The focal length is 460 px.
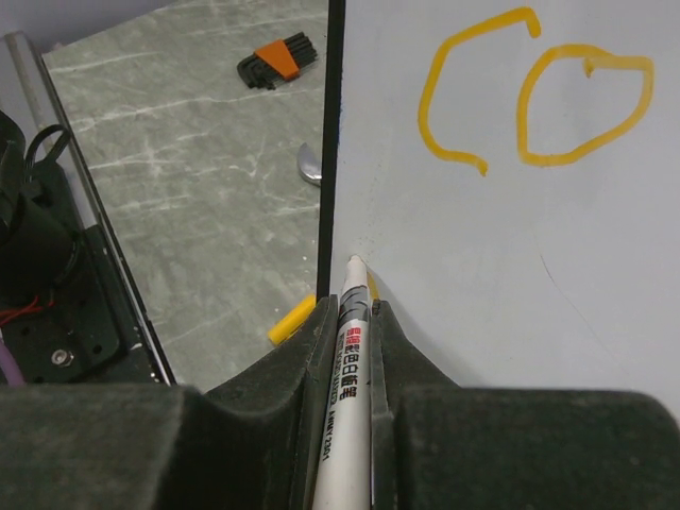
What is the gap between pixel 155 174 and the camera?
1.319ft

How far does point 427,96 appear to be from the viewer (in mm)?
152

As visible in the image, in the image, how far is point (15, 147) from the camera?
0.280 meters

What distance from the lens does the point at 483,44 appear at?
14.2 cm

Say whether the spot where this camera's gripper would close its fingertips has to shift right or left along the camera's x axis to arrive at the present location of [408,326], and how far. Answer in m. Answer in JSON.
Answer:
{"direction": "right", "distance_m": 0.023}

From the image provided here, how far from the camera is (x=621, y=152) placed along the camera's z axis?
143 mm

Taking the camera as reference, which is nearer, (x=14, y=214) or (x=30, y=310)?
(x=14, y=214)

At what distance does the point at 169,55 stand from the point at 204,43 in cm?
3.7

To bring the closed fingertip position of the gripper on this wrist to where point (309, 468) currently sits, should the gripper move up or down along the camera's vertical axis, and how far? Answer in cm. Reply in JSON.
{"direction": "down", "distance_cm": 1.9}

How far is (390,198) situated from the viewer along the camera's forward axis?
0.170 metres

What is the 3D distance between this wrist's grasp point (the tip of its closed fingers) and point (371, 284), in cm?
3.8

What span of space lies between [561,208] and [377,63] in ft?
0.265

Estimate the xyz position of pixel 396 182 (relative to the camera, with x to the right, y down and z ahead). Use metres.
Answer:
(0.021, -0.027, 0.167)

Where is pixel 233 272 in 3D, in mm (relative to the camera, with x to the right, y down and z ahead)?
(-79, 13, 352)

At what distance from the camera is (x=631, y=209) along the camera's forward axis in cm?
15.0

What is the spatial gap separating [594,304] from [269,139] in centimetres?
31.1

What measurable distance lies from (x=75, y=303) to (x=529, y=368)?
0.308m

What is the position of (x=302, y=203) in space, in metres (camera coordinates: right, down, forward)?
(-0.029, -0.041, 0.373)

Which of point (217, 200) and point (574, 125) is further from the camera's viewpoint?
point (217, 200)

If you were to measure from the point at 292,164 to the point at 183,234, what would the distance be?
105mm

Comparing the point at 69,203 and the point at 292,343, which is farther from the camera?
the point at 69,203

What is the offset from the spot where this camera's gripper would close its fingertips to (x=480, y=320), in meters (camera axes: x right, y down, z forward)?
(0.051, 0.008, 0.032)

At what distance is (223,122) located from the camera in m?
0.421

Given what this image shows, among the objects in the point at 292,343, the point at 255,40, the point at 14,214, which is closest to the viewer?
the point at 292,343

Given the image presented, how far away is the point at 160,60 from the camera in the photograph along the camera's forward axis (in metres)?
0.469

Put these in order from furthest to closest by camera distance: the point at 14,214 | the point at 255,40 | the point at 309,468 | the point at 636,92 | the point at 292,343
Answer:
the point at 255,40
the point at 14,214
the point at 636,92
the point at 292,343
the point at 309,468
